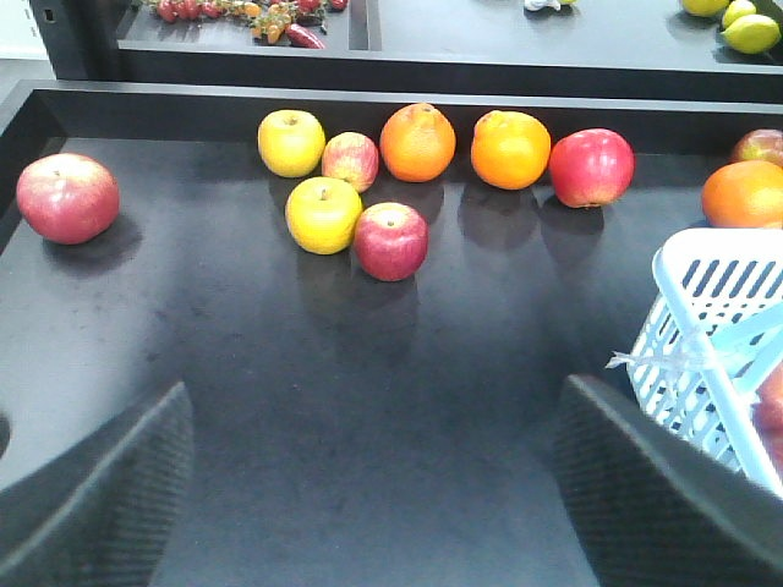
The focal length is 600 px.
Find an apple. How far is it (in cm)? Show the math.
Position in the image: (66, 192)
Opposite edges: (67, 153), (67, 243)
Size in pixels = 243 − 153 = 90 px
Actual size ≈ 9.1 cm
Distance from the camera = focal length × actual size ÷ size in pixels = 600 × 9.1 ÷ 90 = 60.7 cm
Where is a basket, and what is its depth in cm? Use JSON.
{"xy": [707, 345], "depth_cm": 40.9}
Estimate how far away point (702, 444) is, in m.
0.409
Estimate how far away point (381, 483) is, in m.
0.483
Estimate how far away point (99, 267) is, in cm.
62.2
